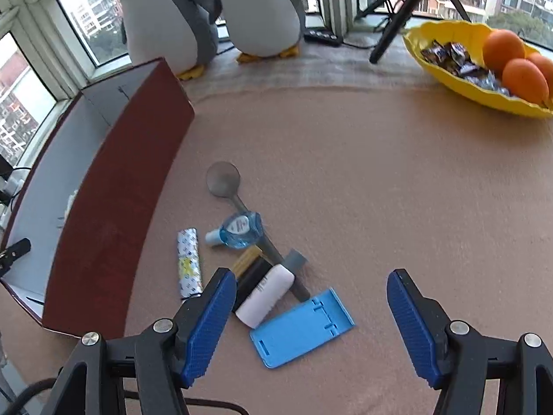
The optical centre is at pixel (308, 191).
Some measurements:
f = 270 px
Input: Relative to the camera, what is the 3D location of the small blue bottle? Give three values in m along the axes x right, y down, z forward.
Output: [-0.058, 0.024, 0.225]
